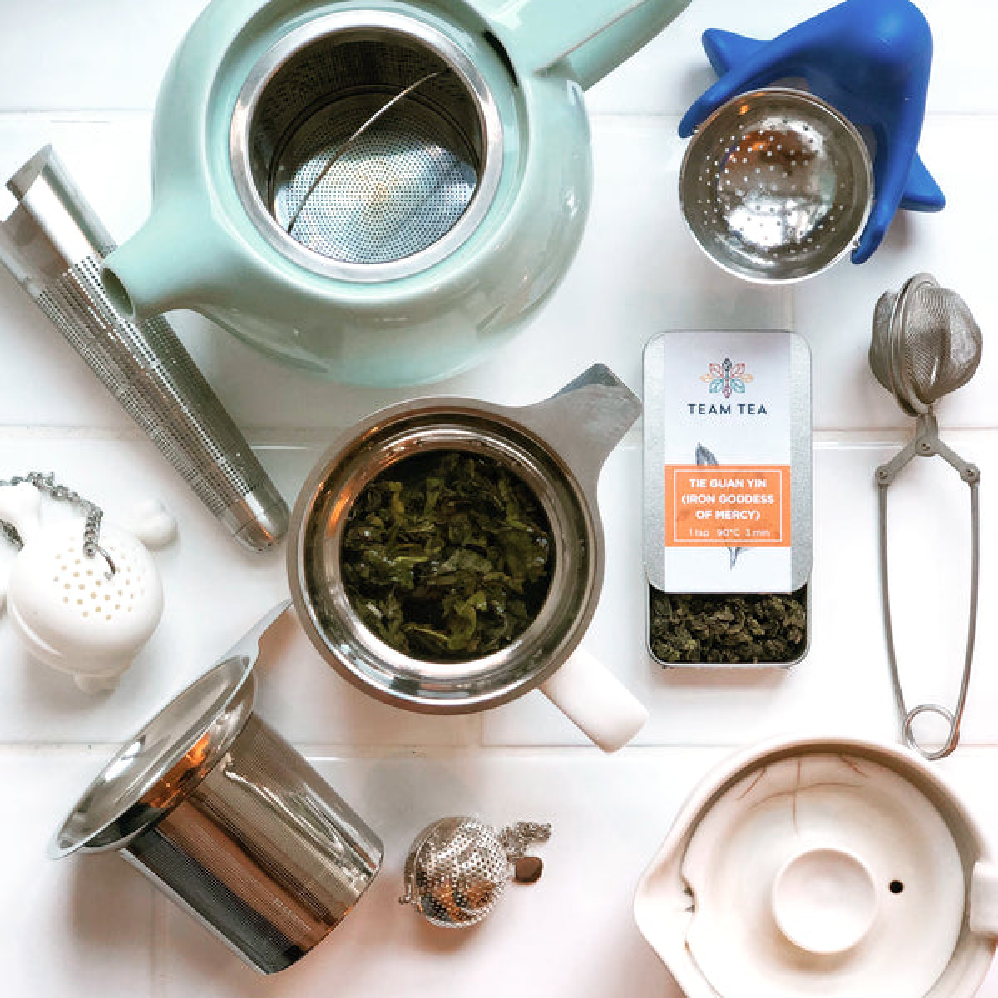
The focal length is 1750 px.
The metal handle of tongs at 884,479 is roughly 31 millimeters across.
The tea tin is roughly 53 millimeters across.
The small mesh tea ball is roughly 32 millimeters across.
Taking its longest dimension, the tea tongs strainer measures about 152 millimeters.
